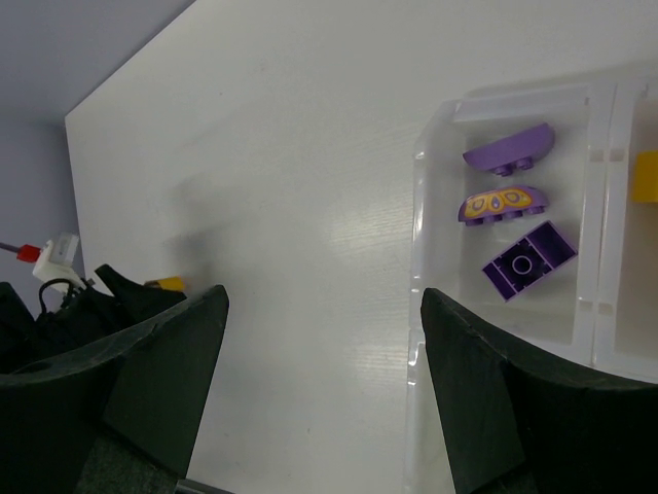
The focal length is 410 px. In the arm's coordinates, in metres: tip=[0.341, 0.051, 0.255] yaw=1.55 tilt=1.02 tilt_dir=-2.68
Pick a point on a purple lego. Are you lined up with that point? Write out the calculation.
Purple lego: pixel (515, 151)
Where the gripper would land if it went straight down: (488, 264)
Gap right in the picture ~ 0.018 m
Gap up in the picture ~ 0.082 m
Picture right, in the arm's axes = (cos(yaw), sin(yaw)) = (cos(1.55), sin(1.55)) = (0.021, 1.000)
Picture up, in the arm's axes = (-sin(yaw), cos(yaw)) = (-1.000, 0.021)
Move = gap right * picture right + gap up * picture up = 0.018 * (0.021, 1.000) + 0.082 * (-1.000, 0.021) = (-0.082, 0.020) m
Goal = tip + move = (0.341, 0.051) + (-0.082, 0.020) = (0.259, 0.071) m
Length of the move = sqrt((-0.082)**2 + 0.020**2) = 0.084 m
Lined up (within 0.02 m)? 0.084 >= 0.02, so no
